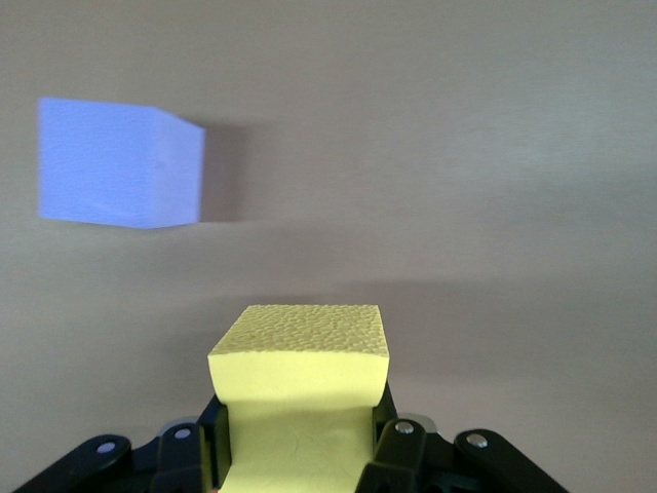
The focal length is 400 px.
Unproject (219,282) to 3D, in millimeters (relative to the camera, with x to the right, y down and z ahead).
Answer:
(-73, 23, 259)

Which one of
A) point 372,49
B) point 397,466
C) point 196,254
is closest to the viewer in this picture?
point 397,466

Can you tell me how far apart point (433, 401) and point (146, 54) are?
28.6cm

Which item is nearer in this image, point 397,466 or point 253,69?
point 397,466

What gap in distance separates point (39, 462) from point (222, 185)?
0.243 metres

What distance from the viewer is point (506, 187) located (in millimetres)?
238

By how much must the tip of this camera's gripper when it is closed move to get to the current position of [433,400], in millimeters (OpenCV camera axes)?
(77, 39, 93)

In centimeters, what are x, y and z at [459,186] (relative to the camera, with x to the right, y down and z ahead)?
(7.8, -3.7, 24.0)

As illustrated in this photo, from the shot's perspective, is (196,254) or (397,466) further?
(196,254)

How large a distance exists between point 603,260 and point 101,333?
1.075 feet

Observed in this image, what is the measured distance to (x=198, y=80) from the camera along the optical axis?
0.804 feet

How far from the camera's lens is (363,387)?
0.412 feet

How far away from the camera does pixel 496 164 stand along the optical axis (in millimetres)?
237

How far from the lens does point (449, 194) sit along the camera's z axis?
24.1cm

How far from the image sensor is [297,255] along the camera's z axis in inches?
9.97

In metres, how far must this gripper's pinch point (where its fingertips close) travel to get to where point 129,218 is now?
0.121

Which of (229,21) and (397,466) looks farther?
(229,21)

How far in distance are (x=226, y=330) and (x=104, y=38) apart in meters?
0.200

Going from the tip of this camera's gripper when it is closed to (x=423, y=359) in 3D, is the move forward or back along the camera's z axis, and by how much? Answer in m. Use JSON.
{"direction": "forward", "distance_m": 0.091}

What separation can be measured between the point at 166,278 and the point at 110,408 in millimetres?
104

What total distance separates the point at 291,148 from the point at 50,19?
0.172 m

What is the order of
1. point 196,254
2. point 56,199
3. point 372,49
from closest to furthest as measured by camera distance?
point 56,199 → point 372,49 → point 196,254

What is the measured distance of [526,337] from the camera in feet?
0.812

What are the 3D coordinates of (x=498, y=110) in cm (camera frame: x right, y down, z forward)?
(9.9, -8.1, 23.3)

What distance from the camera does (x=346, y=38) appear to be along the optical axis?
0.772ft

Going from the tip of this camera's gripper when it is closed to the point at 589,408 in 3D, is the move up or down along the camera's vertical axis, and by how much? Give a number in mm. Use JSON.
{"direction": "down", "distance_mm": 42}

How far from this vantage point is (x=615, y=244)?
0.777 feet
